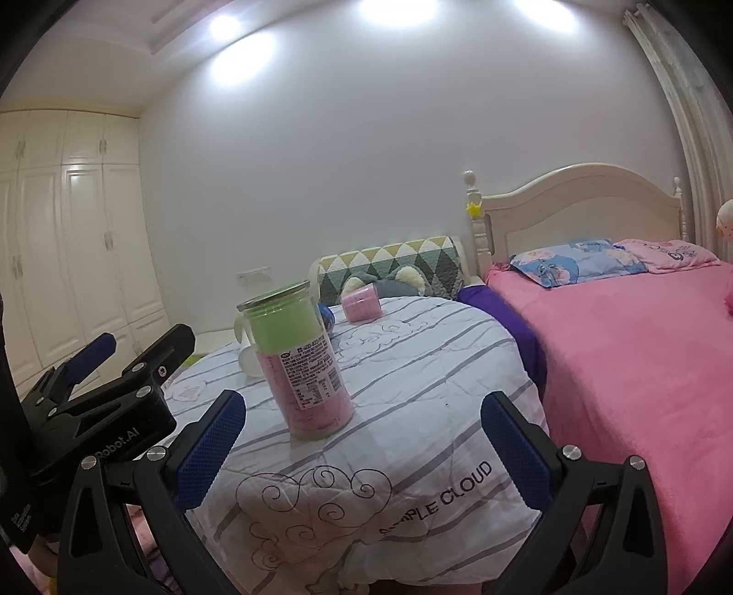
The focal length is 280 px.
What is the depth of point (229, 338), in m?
1.59
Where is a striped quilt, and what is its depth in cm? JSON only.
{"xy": [411, 496], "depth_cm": 17.6}
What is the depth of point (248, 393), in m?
0.34
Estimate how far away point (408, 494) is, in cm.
17.6
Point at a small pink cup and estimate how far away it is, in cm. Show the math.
Location: (360, 304)
Endpoints: (344, 310), (378, 299)
Apparent size = sqrt((378 - 344)^2 + (310 - 299)^2) = 36 px
Actual size ≈ 6.8 cm
Distance = focal length * actual size / apparent size = 280 * 6.8 / 36 = 52.9 cm
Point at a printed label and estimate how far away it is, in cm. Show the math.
Location: (311, 370)
Endpoints: (288, 382), (335, 362)
Apparent size = sqrt((335 - 288)^2 + (382 - 362)^2) = 51 px
Actual size ≈ 4.3 cm
Distance = focal length * actual size / apparent size = 280 * 4.3 / 51 = 23.6 cm
